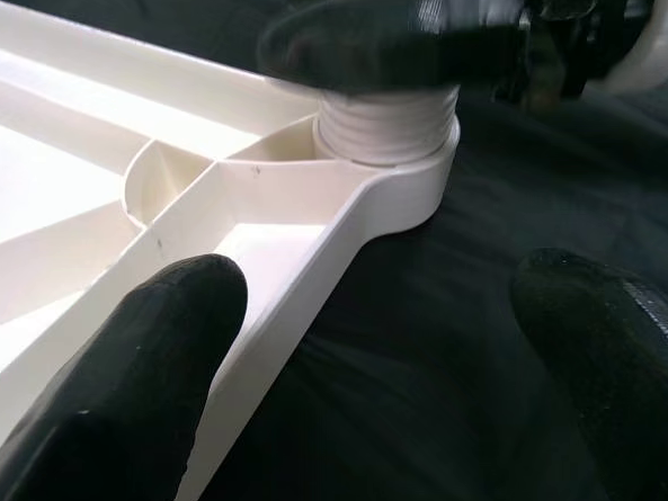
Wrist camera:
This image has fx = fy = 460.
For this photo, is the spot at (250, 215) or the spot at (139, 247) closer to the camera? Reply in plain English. It looks like the spot at (139, 247) is nearer.
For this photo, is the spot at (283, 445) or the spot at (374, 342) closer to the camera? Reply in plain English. It looks like the spot at (283, 445) is nearer.
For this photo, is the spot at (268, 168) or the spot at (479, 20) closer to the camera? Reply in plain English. It looks like the spot at (479, 20) is nearer.
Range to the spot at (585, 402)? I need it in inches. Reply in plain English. 2.8 inches or so.
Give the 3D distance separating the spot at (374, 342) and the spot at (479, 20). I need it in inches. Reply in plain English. About 4.0 inches apart.
